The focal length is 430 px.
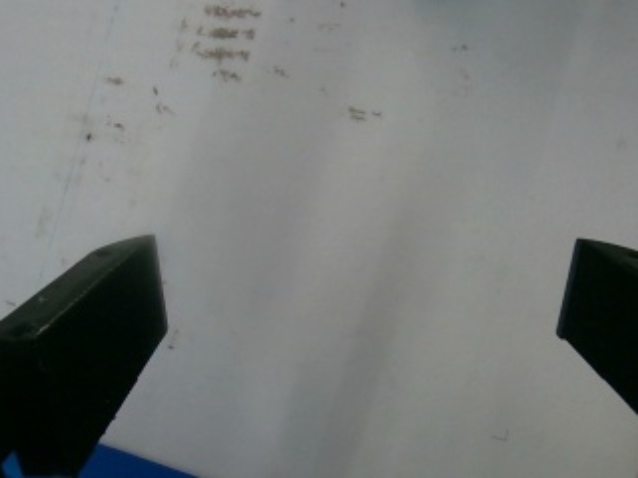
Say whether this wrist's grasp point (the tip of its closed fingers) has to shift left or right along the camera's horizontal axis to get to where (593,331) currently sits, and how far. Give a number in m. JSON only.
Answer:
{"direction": "right", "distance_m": 0.039}

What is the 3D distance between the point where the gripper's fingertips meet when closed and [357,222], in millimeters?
97

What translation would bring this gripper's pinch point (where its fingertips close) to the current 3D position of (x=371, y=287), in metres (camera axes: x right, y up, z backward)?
(0.016, -0.016, -0.092)

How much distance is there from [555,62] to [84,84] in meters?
0.235

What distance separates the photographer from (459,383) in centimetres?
20.0

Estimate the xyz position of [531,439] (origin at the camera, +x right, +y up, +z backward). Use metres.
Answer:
(0.097, -0.092, -0.197)

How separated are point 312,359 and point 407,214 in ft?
0.272

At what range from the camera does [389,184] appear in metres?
0.208

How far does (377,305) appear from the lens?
205 millimetres

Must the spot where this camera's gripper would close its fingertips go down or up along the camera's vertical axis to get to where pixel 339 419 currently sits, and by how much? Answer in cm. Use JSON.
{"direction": "down", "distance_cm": 7.7}

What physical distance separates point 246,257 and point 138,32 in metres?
0.130

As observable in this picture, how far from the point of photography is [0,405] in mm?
60

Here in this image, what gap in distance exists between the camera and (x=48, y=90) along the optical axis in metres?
0.225

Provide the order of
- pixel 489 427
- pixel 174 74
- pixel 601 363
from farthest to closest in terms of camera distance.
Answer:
pixel 174 74, pixel 489 427, pixel 601 363

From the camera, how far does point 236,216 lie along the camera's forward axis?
21.3cm

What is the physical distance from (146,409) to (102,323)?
160mm

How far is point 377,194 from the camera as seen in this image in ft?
0.684

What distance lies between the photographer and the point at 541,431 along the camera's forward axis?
196mm

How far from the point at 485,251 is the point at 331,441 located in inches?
4.51

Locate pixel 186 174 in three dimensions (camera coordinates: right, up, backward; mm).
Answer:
(-66, 32, -216)

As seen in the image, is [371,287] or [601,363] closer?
[601,363]

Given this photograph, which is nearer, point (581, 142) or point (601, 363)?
point (601, 363)

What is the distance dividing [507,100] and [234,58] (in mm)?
136

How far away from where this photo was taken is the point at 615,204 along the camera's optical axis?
0.657 feet

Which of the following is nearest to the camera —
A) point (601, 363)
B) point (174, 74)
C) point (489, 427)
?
point (601, 363)

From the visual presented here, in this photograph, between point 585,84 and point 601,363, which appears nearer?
point 601,363

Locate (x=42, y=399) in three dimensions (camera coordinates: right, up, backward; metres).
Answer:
(-0.039, -0.023, -0.061)
